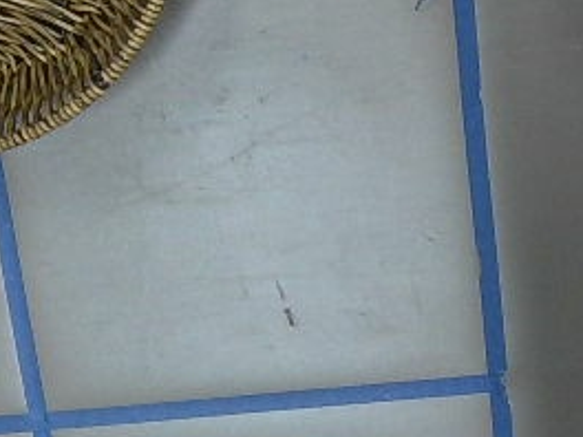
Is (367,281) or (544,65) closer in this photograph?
(544,65)

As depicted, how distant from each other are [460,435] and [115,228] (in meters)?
0.198

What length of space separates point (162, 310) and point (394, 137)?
14.3 cm

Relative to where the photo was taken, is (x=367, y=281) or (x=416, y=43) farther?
(x=367, y=281)

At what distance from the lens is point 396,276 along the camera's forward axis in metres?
0.494

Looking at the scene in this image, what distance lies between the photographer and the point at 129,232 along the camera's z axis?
506mm

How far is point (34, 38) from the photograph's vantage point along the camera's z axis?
1.583ft

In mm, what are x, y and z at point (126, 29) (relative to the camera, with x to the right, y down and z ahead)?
(-71, -83, 450)

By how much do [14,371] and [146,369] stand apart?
0.221ft

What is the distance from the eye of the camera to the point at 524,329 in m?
0.492

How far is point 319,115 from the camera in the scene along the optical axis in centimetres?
48.0

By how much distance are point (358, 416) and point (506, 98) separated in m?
0.174

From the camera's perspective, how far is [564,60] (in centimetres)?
45.8

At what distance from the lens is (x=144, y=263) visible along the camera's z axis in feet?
1.670

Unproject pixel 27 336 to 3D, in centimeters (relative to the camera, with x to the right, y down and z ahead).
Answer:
(-13.0, 5.8, 52.6)

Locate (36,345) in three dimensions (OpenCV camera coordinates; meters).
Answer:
(-0.126, 0.063, 0.527)

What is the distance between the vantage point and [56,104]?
465 millimetres

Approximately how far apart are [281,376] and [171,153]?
0.123m

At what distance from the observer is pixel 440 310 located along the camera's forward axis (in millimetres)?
495

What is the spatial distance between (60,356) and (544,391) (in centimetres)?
24.0
